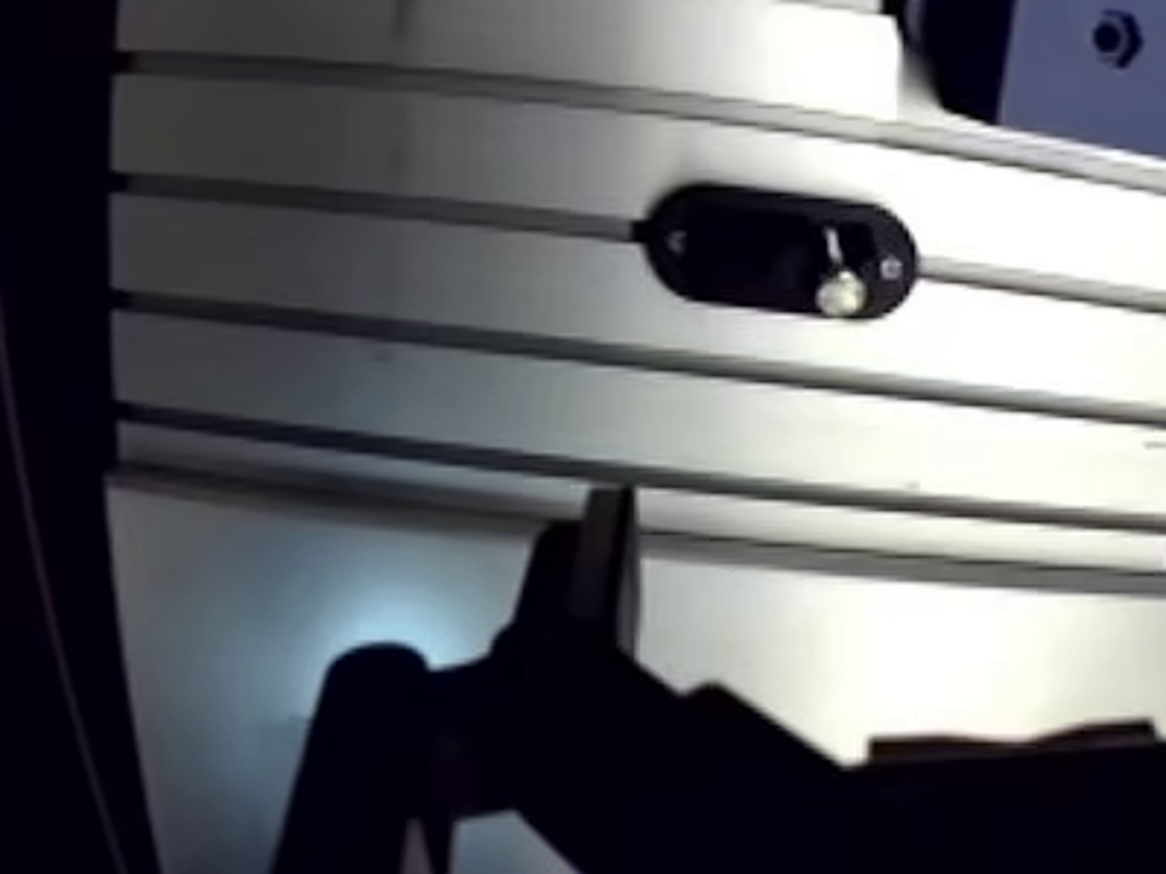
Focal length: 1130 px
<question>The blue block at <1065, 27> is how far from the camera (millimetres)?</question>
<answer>343 millimetres</answer>
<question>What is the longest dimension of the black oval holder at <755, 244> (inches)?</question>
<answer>4.4 inches</answer>
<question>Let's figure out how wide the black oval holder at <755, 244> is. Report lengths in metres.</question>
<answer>0.045 metres</answer>
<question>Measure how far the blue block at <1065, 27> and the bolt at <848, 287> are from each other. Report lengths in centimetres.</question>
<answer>11.8 centimetres</answer>
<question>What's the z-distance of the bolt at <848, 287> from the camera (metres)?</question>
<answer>0.391 metres</answer>
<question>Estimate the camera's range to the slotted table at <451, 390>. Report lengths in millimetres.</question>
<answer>444 millimetres</answer>
